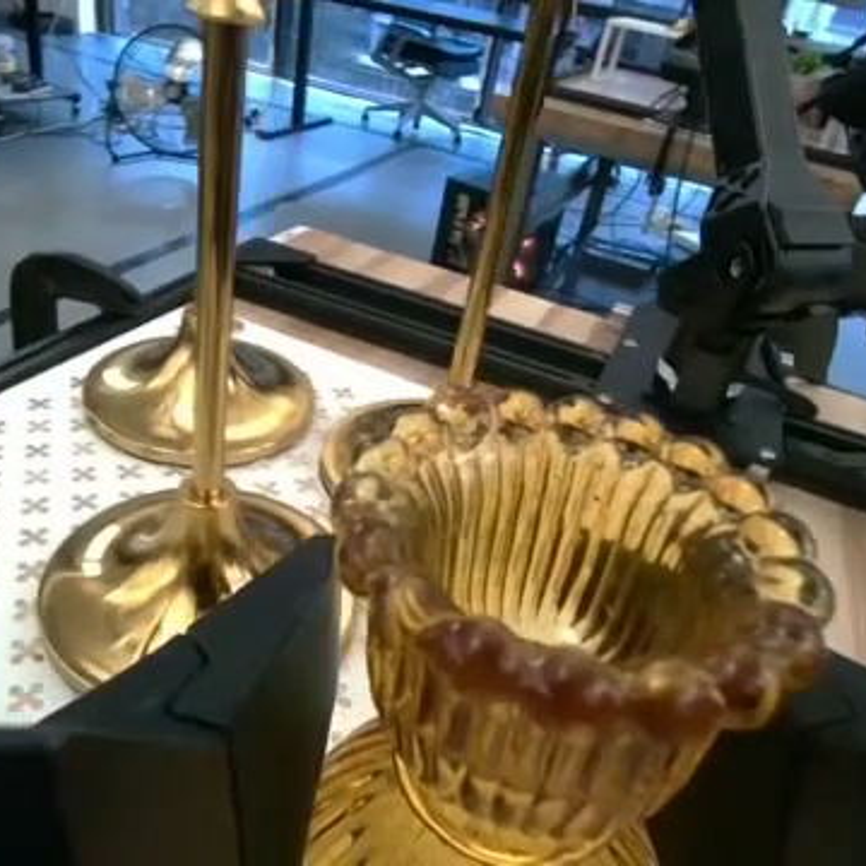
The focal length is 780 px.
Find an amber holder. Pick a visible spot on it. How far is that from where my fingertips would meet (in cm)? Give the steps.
Where the fingertips would meet: pixel (467, 577), depth ≈ 11.0 cm
Amber holder: pixel (585, 573), depth ≈ 9.0 cm
Ahead = object depth - fingertip depth = 9.0 - 11.0 = -2.0 cm
Right of the fingertips ≈ 1.2 cm
Down from the fingertips ≈ -0.4 cm
Distance = sqrt(ahead^2 + right^2 + down^2) = sqrt((-2.0)^2 + 1.2^2 + (-0.4)^2) = 2.4 cm
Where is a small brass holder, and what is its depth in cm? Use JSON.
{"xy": [140, 383], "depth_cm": 23.6}
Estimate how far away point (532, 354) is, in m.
0.620
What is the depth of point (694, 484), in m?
0.081
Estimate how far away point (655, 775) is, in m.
0.066
